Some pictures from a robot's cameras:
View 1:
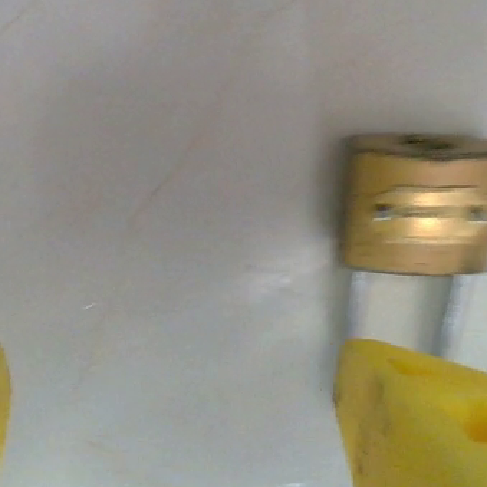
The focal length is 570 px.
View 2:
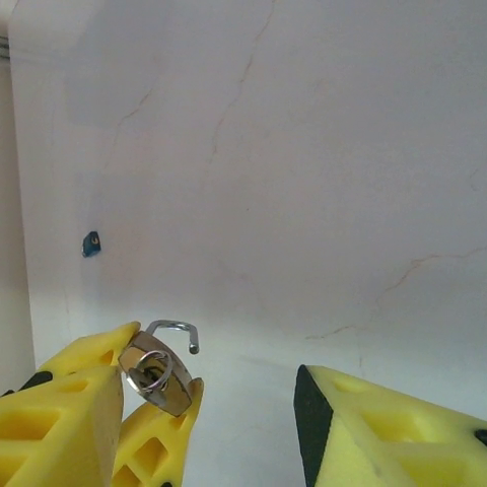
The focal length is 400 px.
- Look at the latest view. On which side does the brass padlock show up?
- left
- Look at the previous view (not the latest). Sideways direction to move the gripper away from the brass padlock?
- left
